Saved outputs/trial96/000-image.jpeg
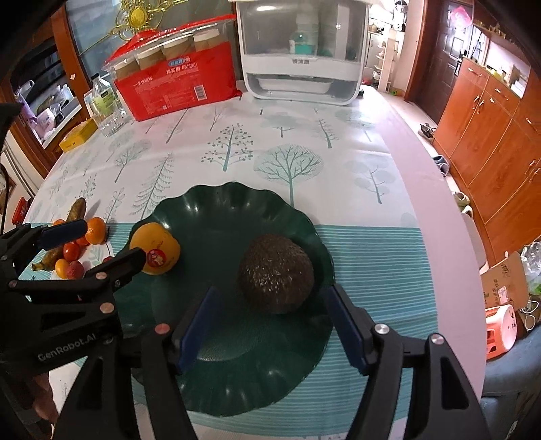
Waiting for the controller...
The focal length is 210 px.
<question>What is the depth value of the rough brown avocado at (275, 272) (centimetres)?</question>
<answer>about 15.1 cm</answer>
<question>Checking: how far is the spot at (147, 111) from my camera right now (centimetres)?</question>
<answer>about 39.0 cm</answer>
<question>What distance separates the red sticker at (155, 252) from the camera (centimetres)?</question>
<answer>about 17.4 cm</answer>
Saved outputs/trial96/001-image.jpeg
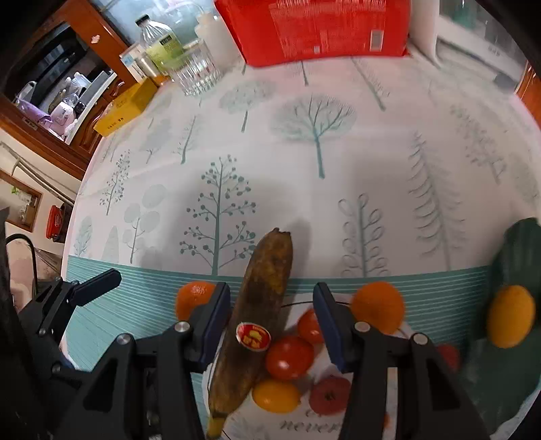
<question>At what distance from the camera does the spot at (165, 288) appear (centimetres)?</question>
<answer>about 19.1 cm</answer>
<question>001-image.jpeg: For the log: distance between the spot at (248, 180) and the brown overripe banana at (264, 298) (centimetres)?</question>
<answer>about 11.9 cm</answer>
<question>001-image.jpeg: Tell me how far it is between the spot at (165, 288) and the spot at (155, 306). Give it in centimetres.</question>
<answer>about 2.6 cm</answer>
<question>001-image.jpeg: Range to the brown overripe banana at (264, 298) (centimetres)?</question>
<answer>about 13.0 cm</answer>
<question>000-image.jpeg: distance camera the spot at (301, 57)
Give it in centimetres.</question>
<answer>about 28.2 cm</answer>
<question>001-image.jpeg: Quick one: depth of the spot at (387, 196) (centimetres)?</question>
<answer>about 15.9 cm</answer>
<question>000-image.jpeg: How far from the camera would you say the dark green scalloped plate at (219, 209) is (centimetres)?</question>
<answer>about 23.3 cm</answer>
